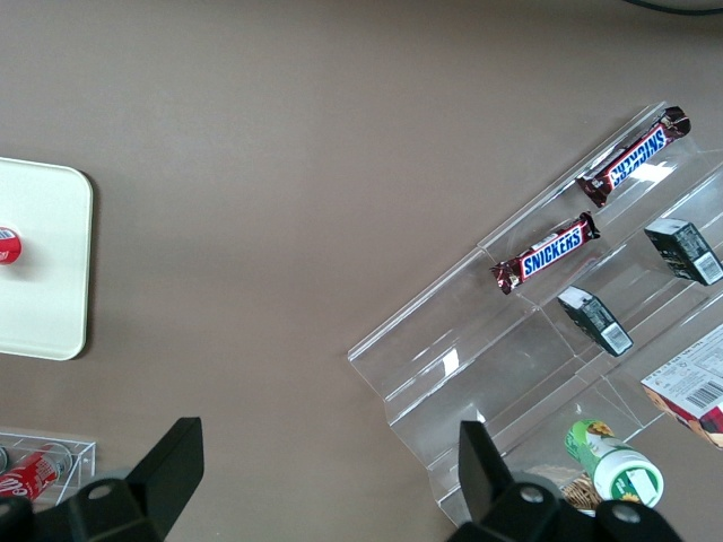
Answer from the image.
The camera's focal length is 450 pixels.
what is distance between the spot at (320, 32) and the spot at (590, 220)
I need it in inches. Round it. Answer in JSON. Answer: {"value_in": 16}
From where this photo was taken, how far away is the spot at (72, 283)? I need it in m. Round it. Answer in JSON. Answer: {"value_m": 0.61}
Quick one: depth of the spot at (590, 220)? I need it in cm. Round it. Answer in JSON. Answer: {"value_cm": 53}
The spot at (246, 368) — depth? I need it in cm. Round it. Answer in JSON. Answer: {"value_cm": 62}
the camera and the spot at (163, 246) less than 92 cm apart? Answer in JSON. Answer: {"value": true}
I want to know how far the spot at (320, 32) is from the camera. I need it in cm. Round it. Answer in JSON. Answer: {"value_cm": 56}
